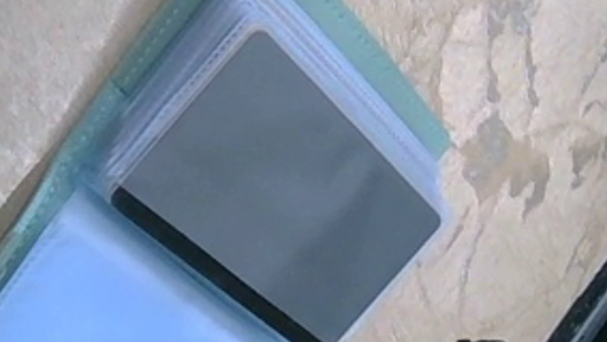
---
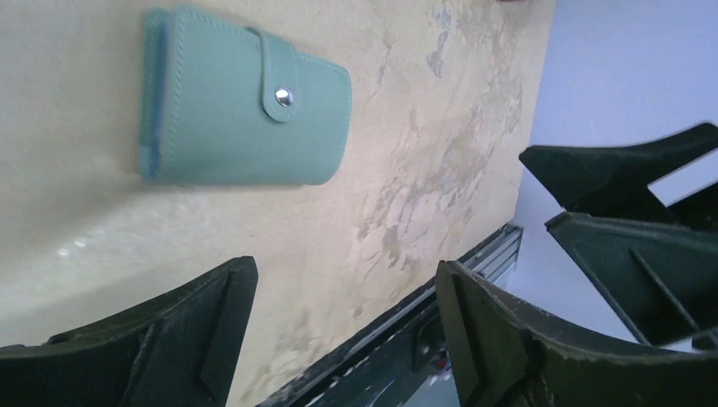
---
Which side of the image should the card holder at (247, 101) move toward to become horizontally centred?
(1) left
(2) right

(2) right

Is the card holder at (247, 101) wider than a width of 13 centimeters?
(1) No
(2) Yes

(1) No

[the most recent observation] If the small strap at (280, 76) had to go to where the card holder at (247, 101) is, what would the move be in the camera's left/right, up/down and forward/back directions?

1.3 centimeters to the left, 1.4 centimeters down and 0.9 centimeters back.

